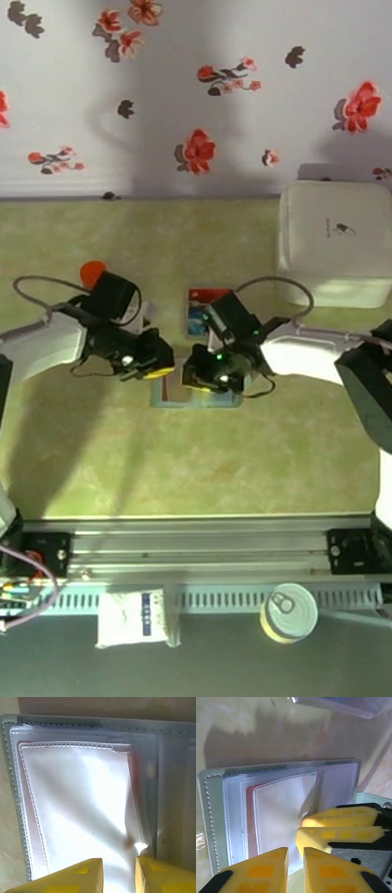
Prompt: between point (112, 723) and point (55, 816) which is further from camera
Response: point (55, 816)

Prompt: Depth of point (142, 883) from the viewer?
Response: 7.8 cm

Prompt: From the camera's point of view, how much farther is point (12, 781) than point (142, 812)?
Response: 5.5 cm

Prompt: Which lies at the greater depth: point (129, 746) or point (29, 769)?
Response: point (29, 769)

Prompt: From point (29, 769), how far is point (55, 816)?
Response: 2.5 cm

